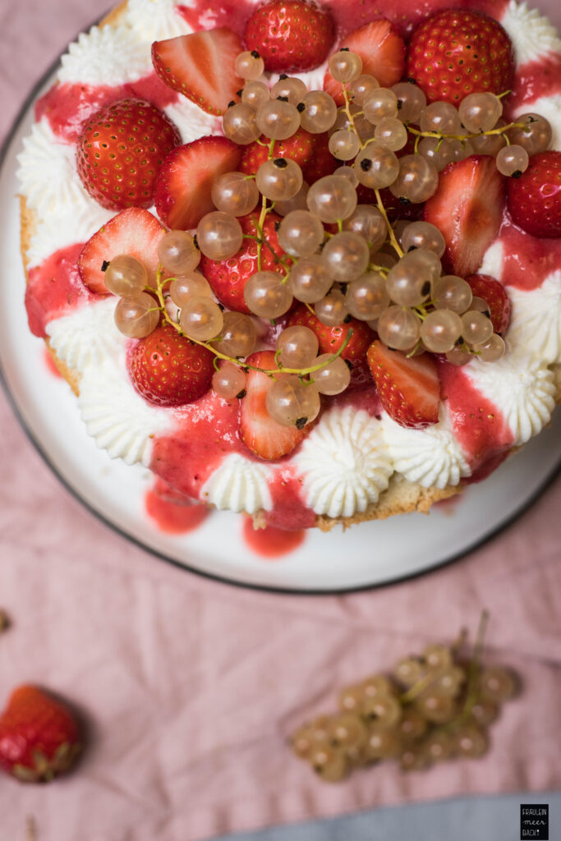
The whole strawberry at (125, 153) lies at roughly 32.5 cm from the camera.
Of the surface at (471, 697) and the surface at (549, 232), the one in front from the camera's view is the surface at (549, 232).
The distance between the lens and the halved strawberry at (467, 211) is 32.0 cm.
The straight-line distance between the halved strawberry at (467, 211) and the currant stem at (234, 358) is 7.9 cm.
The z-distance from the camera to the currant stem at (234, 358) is 32.5 cm.
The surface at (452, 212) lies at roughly 32.1 cm from the camera.
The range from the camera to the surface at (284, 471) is 33.7 cm.
